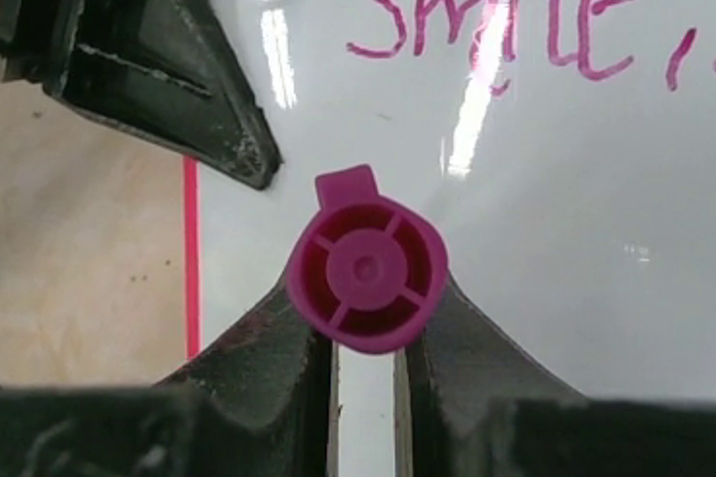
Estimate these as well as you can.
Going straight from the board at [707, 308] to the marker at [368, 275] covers 153 mm.
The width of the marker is 17 mm.
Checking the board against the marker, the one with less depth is the marker.
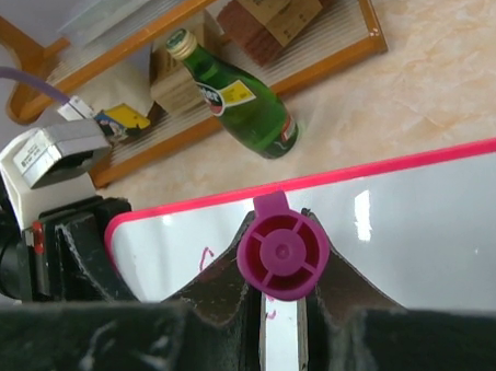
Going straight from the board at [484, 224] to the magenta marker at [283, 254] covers 127 mm.
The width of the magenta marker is 16 mm.
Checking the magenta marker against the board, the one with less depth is the magenta marker.
